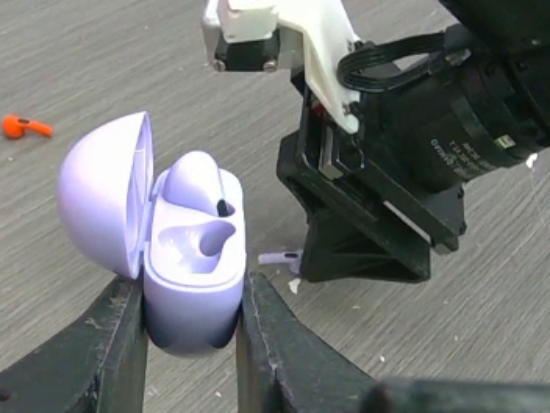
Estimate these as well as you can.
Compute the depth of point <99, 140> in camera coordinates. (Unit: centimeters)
12.0 centimeters.
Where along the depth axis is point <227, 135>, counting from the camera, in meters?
0.433 meters.
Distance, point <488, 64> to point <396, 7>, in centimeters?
37.5 centimeters.
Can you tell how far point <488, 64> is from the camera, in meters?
0.238 meters.
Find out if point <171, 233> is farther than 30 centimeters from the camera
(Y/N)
N.
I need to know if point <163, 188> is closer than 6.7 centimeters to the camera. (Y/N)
N.
